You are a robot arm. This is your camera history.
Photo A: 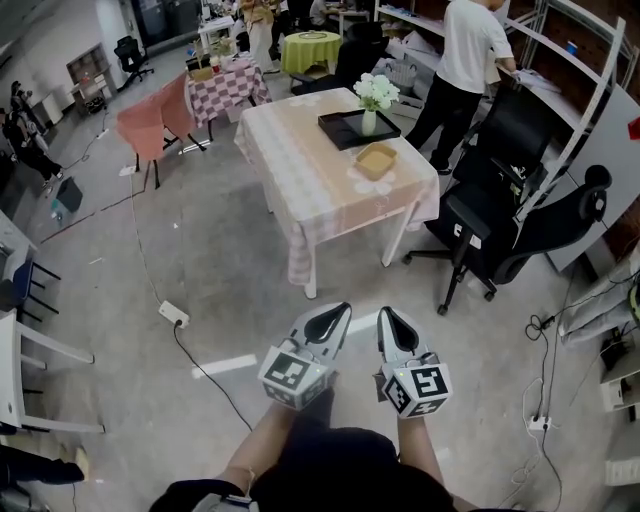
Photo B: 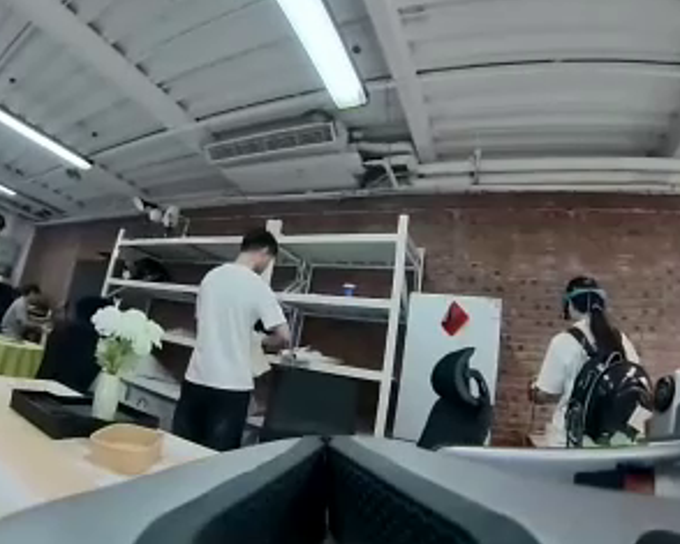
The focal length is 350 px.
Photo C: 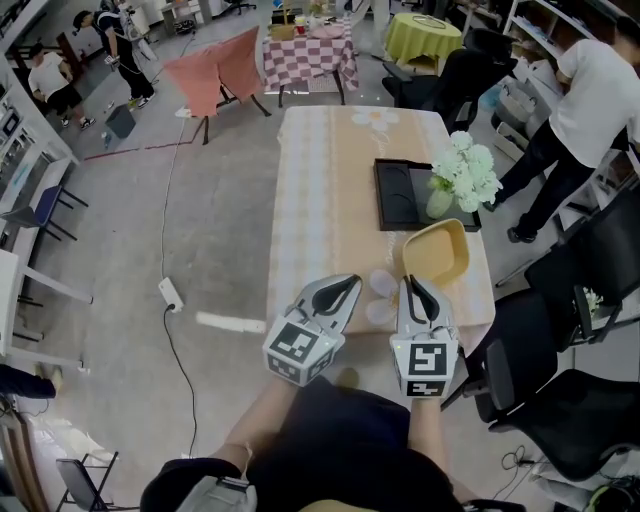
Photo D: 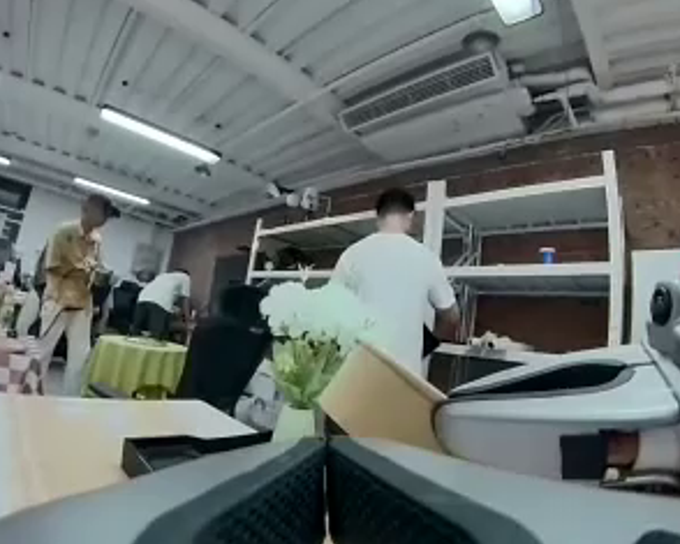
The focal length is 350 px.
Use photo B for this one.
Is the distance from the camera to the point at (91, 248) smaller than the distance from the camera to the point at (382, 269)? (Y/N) N
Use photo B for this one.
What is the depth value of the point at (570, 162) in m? 2.11 metres
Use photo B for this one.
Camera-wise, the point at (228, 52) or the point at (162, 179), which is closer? the point at (228, 52)
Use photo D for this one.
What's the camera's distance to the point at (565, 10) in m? 1.52 metres
